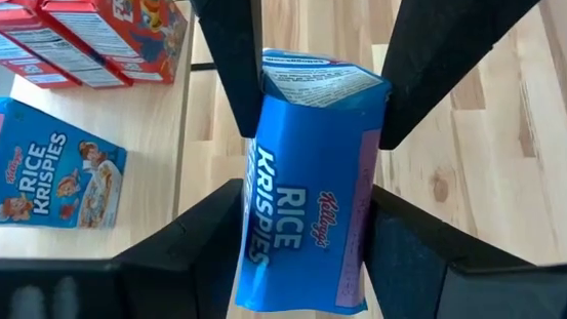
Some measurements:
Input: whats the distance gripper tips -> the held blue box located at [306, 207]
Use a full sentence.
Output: The Euclidean distance from the gripper fingertips to the held blue box located at [306, 207] is 29 mm.
